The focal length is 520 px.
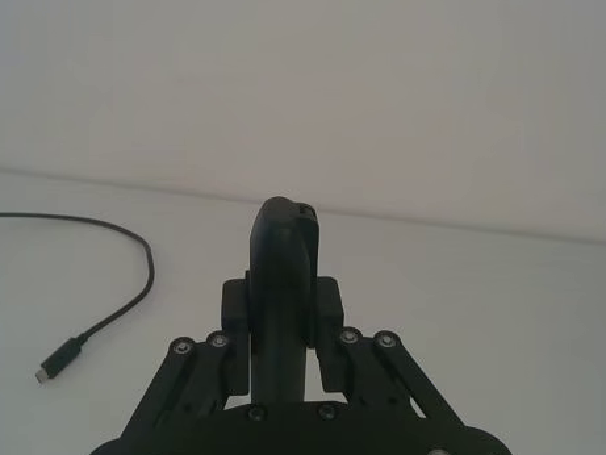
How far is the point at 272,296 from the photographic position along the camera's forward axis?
6.14 inches

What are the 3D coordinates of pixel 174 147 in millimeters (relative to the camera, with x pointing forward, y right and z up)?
(579, -148, 91)

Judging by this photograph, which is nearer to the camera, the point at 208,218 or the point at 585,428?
the point at 585,428

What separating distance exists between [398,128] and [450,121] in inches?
1.96

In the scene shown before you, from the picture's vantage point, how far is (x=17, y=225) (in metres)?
0.468

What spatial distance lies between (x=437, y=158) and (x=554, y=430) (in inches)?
11.70

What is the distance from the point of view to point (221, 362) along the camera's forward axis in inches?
5.69

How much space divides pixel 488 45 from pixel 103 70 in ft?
1.291

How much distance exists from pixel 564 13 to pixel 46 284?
1.615 feet

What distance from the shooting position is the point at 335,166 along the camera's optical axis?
56.4 centimetres

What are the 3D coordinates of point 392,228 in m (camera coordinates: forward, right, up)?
(0.536, 0.090, 0.000)

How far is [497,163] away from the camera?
0.537 m

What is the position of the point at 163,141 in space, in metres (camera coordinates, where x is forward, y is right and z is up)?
(0.577, -0.159, 0.099)

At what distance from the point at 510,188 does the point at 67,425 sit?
1.515ft

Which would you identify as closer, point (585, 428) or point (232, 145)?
point (585, 428)

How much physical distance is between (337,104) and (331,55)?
0.163 feet

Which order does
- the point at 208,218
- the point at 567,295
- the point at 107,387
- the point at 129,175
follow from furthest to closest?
the point at 129,175, the point at 208,218, the point at 567,295, the point at 107,387

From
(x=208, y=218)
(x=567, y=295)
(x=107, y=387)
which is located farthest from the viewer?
(x=208, y=218)

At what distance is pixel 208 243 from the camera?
1.542ft

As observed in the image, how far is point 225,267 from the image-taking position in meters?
0.436

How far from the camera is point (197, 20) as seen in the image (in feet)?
1.643

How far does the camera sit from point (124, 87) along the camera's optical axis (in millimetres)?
549

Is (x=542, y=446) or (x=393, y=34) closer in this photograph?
(x=542, y=446)
